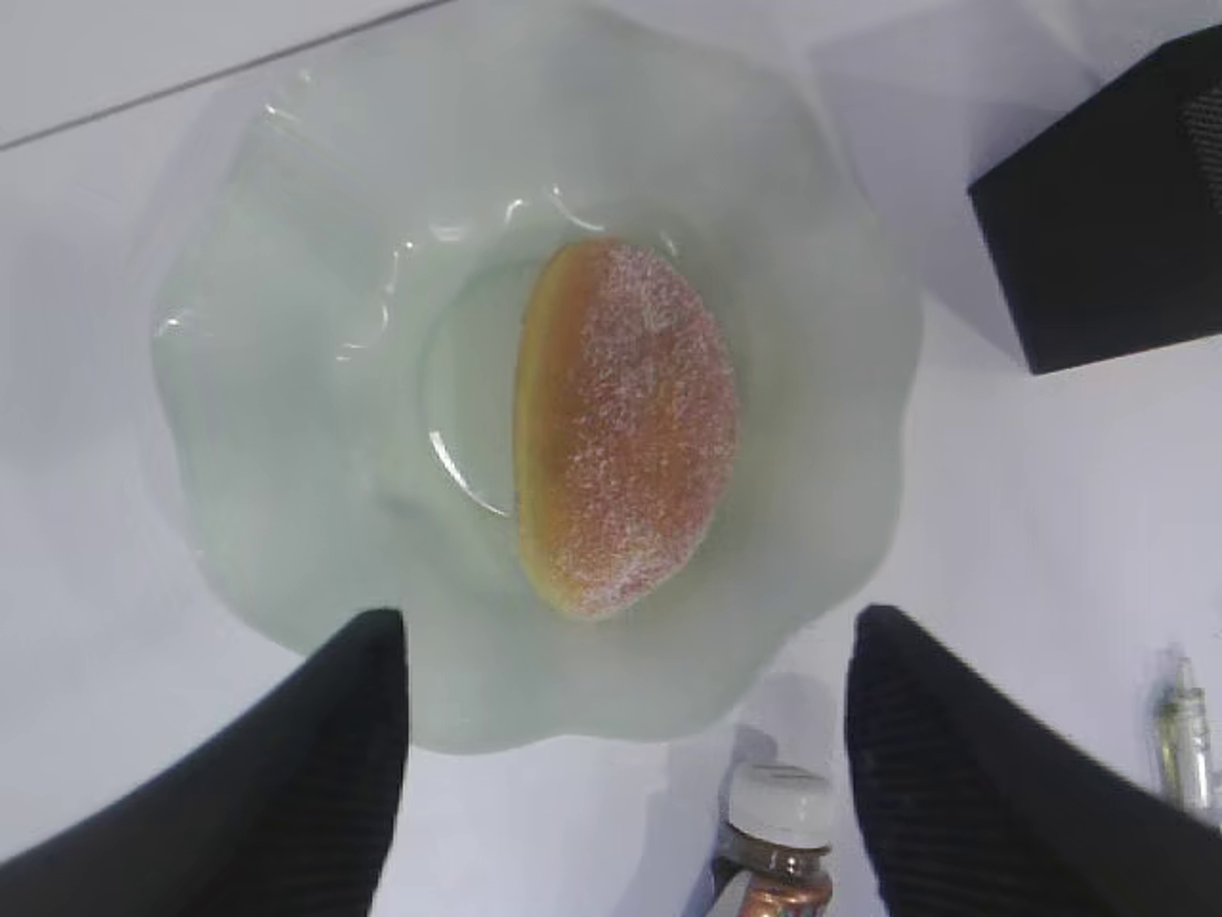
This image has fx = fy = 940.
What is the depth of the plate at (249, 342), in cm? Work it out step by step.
True size ≈ 23.0 cm
Opposite edges: (161, 397), (920, 346)
Size in pixels = sqrt((920 - 161)^2 + (397 - 346)^2) = 761 px
Depth = focal length * true size / size in pixels = 940 * 23.0 / 761 = 28.4 cm
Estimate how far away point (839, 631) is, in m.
0.322
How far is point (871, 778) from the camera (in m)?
0.110
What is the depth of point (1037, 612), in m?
0.326
